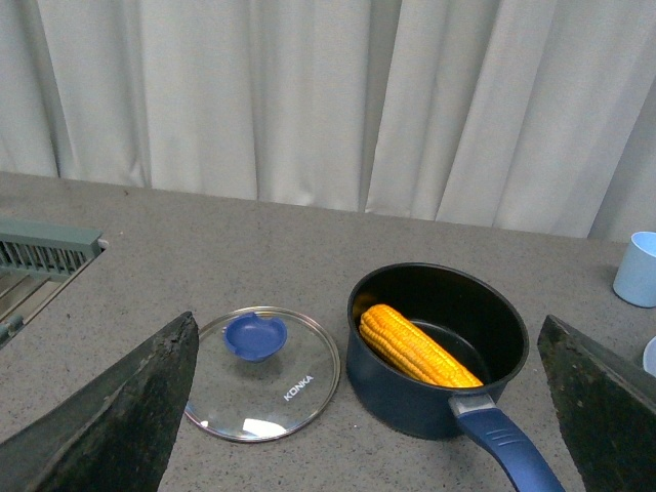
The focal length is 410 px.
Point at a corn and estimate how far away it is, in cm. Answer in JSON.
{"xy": [395, 338], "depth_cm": 40.5}
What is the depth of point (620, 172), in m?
0.661
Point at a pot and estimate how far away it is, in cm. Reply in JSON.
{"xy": [458, 310], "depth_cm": 46.2}
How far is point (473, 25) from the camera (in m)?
0.556
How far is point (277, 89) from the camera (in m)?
0.637
